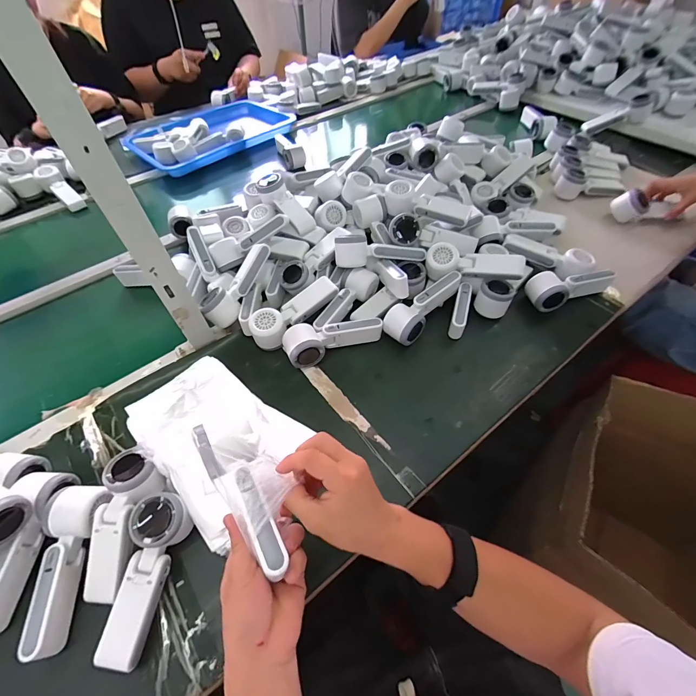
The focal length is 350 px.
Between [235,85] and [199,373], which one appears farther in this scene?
[235,85]

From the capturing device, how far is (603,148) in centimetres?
87.5

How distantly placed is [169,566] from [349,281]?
19.48 inches

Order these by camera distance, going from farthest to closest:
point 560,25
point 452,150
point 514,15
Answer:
point 514,15
point 560,25
point 452,150

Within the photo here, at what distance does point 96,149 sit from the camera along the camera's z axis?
356 mm

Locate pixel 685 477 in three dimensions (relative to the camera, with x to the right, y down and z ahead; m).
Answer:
(0.822, 0.314, 0.851)

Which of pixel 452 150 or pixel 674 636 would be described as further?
pixel 452 150

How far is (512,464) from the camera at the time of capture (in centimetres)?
115.8

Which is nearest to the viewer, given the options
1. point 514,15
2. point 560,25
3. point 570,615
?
point 570,615

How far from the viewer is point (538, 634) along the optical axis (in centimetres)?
31.6

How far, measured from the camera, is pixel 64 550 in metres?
0.40

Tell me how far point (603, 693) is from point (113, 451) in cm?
59.8

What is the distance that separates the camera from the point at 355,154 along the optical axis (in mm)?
808

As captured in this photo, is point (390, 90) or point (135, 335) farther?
point (390, 90)

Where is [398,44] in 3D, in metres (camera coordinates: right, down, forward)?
(0.233, -1.417, 1.629)

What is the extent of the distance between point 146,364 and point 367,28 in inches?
69.77

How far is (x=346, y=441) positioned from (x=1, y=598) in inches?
16.91

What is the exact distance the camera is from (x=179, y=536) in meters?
0.43

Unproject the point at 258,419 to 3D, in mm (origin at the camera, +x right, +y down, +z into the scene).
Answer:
(-98, 78, 381)

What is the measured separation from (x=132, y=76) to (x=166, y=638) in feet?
5.74

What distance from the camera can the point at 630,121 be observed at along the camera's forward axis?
0.97 m

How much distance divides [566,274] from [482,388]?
29.4cm

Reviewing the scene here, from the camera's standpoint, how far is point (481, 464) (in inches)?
46.33
